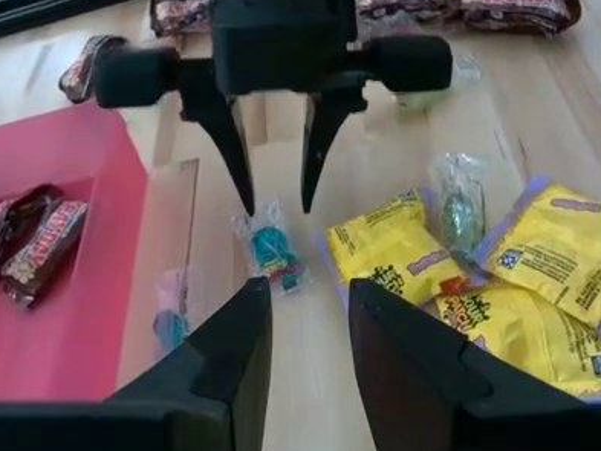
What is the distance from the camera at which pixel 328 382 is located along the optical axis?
0.27 m

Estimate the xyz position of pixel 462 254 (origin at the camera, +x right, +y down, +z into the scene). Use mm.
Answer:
(90, 16, 283)

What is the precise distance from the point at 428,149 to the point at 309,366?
168 millimetres

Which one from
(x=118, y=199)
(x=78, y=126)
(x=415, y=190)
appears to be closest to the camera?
(x=415, y=190)

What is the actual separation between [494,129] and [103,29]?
17.28 inches

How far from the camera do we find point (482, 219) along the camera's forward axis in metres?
0.29

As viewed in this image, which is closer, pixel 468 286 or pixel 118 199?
pixel 468 286

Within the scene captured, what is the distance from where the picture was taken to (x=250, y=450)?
7.4 centimetres

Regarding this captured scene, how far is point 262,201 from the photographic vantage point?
35.3 cm

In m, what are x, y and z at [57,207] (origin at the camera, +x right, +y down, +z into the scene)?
(-0.189, -0.014, 0.370)

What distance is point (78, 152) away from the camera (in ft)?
1.28

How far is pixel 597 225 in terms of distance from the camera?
0.27 metres

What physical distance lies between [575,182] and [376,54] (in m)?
0.15

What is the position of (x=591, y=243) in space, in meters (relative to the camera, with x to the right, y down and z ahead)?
(0.149, 0.009, 0.265)

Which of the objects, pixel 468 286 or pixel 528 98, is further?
pixel 528 98

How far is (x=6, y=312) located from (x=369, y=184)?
27.8cm

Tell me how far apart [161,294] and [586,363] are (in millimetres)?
244

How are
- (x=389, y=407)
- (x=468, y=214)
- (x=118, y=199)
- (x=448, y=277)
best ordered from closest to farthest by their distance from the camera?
(x=389, y=407), (x=448, y=277), (x=468, y=214), (x=118, y=199)

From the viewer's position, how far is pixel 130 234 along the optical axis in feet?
1.15

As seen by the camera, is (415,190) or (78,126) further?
(78,126)

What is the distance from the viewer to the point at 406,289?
27.3cm

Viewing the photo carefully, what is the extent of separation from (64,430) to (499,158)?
332 mm

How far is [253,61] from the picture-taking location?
202 mm
